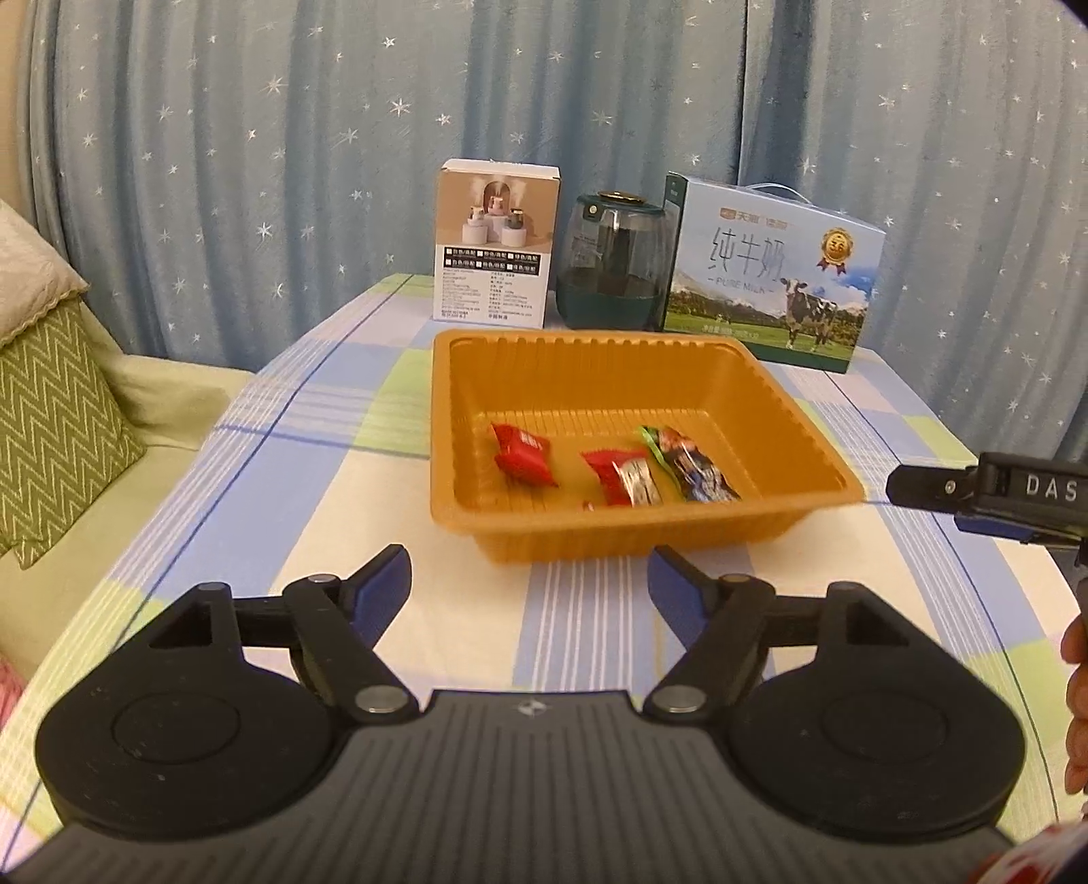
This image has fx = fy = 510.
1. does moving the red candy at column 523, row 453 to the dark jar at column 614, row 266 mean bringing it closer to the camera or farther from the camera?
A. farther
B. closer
A. farther
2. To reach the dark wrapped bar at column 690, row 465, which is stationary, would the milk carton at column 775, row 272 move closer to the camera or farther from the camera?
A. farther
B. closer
B. closer
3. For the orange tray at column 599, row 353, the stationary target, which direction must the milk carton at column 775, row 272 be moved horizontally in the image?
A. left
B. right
A. left
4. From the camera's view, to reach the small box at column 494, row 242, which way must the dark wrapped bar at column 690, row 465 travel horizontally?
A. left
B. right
A. left
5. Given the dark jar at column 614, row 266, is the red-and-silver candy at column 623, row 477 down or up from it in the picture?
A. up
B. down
B. down
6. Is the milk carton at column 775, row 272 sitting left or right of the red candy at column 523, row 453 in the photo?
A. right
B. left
A. right
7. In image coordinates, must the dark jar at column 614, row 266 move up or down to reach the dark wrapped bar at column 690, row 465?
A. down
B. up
A. down
